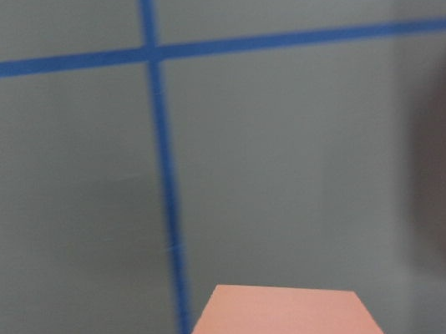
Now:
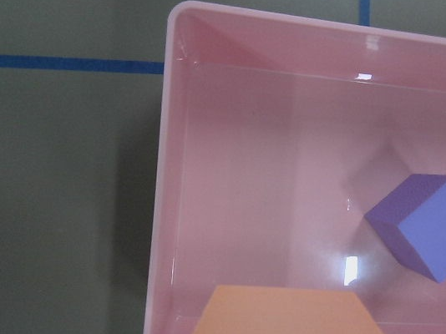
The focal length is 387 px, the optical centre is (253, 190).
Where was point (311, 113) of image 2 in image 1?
out of view
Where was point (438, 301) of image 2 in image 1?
out of view
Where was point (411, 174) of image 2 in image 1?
out of view
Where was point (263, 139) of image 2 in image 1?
out of view
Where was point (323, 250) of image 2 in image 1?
out of view
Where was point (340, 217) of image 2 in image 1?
out of view
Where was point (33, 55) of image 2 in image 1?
[323, 23]
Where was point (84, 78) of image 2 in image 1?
[377, 40]
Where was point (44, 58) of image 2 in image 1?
[334, 24]
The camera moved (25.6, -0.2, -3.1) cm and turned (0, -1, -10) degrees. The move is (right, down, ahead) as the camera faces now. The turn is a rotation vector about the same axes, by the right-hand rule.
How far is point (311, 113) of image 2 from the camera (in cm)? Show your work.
Same point in image 1: out of view, so can't triangulate
Depth by eye ~ 34.2 cm
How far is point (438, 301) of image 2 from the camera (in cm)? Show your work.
Same point in image 1: out of view, so can't triangulate
Depth by eye ~ 37.4 cm
